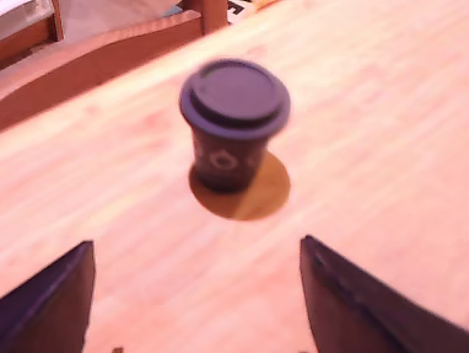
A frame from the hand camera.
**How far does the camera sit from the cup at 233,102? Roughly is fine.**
Around 0.17 m.

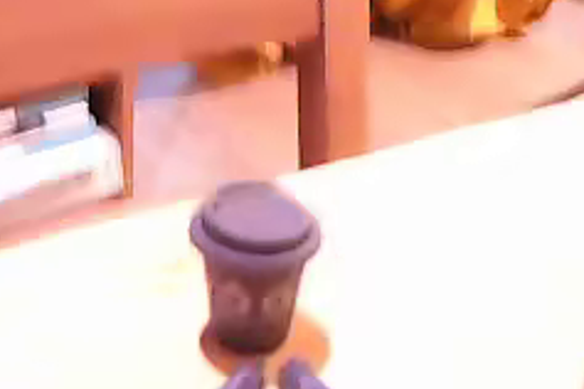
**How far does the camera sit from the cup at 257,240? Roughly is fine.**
Around 0.29 m.

